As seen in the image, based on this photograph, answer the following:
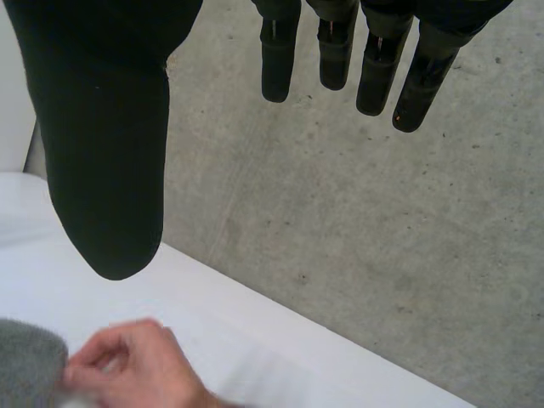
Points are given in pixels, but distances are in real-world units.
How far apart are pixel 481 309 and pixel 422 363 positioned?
0.507ft

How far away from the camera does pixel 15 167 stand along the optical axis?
85.4 cm

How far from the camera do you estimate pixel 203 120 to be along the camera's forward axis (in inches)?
29.39

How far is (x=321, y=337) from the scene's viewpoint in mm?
659

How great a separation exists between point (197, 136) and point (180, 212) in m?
0.179

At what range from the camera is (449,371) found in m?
0.645

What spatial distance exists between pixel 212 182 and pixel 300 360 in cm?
40.7

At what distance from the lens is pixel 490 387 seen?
0.628 m

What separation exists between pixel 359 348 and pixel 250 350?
0.856 ft

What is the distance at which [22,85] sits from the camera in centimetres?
79.1

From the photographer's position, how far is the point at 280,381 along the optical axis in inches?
19.64

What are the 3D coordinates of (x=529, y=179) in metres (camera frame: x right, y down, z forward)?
(0.458, -0.038, 0.584)

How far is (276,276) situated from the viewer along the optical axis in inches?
28.61

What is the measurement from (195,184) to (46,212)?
31.8 centimetres

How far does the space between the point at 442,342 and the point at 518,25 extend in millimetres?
589

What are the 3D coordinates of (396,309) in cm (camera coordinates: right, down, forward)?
(25.4, 21.6, 66.3)

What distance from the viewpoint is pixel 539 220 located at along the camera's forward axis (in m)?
0.585

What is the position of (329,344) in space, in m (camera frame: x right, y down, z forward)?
(0.117, 0.278, 0.647)
